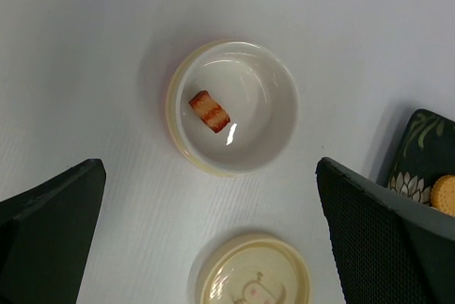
Which would be the incorrect pick if the instruction was 'take the one on the right in this view', the cream round lid seen at (255, 290) or the orange round seen at (449, 194)?
=> the cream round lid
The orange round seen at (449, 194) would linger in the frame longest under a pan in which direction, right or left?
=> right
If paint floods the photo upward from the bottom, does the cream round lid seen at (255, 290) stay clear of it longer than the orange round seen at (449, 194)?
=> no
If the image gets a direction arrow showing which way the cream round lid seen at (255, 290) must move to reach the gripper, does it point left or right?
=> left
